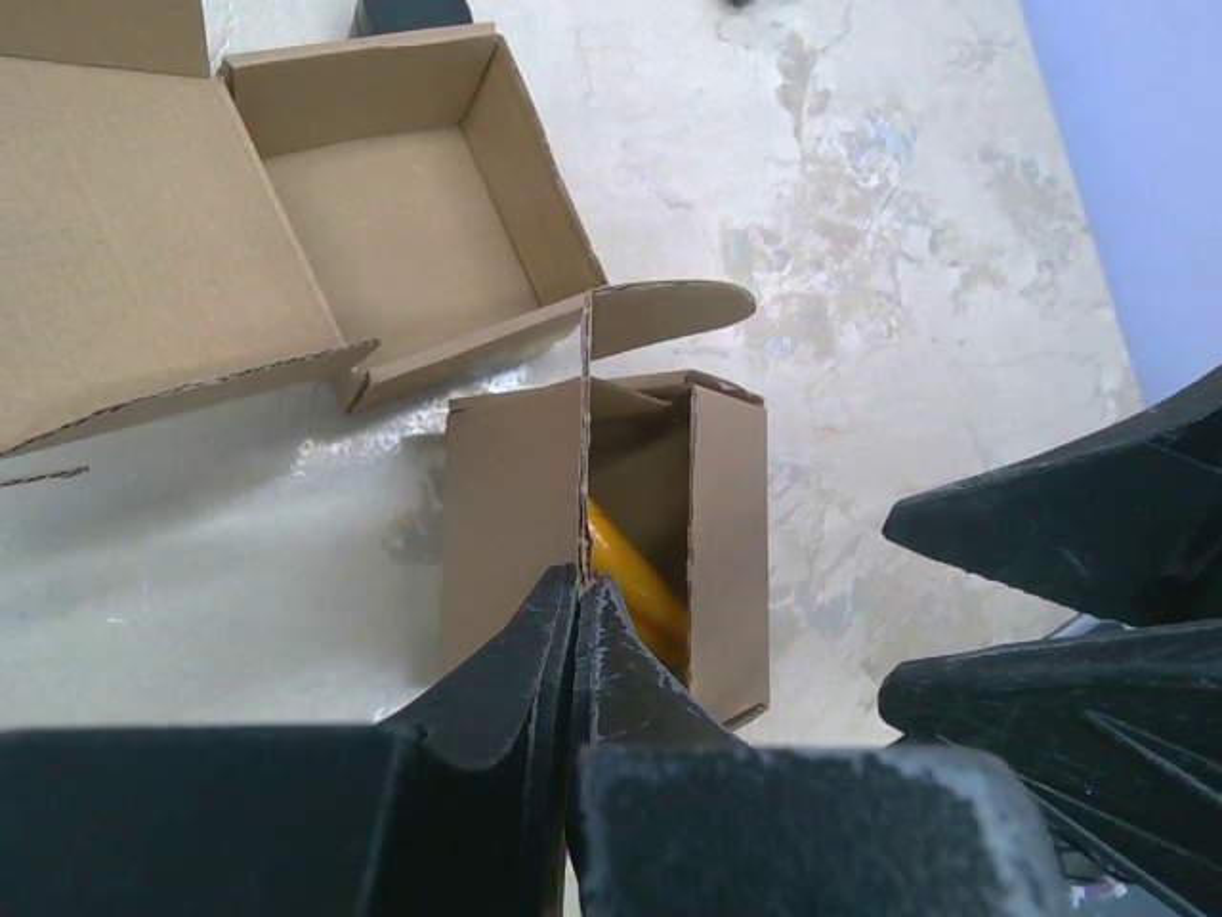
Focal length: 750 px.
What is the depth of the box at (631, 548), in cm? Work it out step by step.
Physical span: about 10.9 cm
Opposite edges: (443, 548), (766, 548)
Span in pixels = 766 - 443 = 323 px
Distance = focal length * physical span / span in pixels = 750 * 10.9 / 323 = 25.3 cm
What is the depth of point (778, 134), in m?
0.44
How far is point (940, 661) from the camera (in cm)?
15.1
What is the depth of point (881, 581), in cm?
42.1
